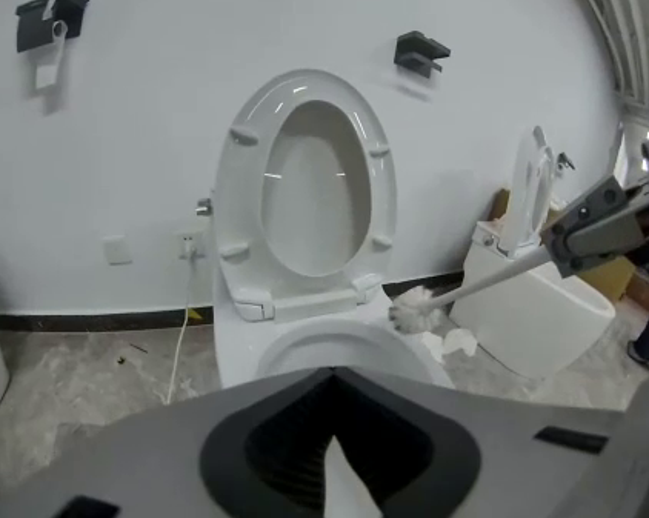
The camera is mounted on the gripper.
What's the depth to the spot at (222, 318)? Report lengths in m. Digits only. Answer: 0.397
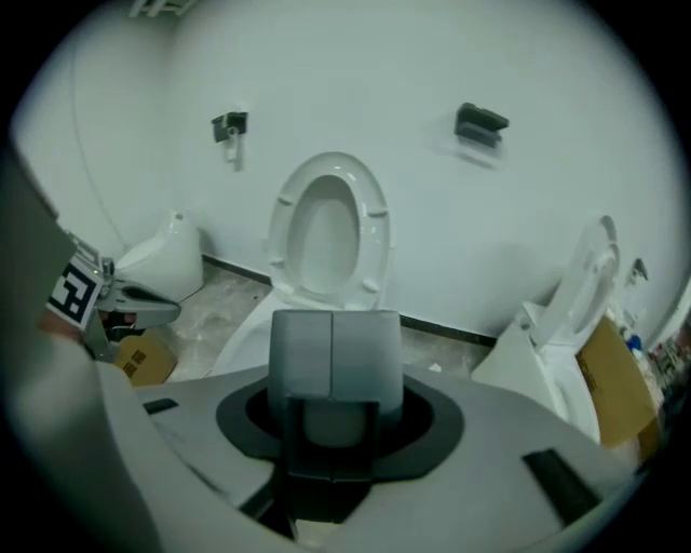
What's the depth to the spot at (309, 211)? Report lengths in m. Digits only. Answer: 0.429
